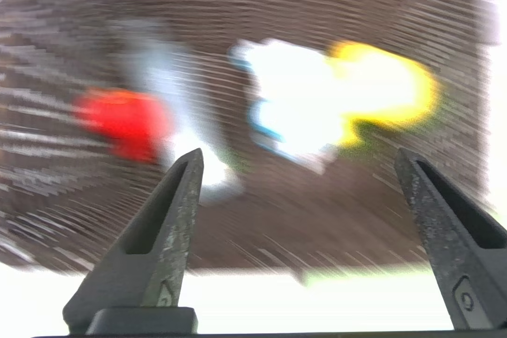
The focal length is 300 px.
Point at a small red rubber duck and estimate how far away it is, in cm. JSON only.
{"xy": [123, 114], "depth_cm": 22.3}
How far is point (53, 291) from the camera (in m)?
0.253
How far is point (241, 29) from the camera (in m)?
0.247
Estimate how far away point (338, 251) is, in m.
0.178
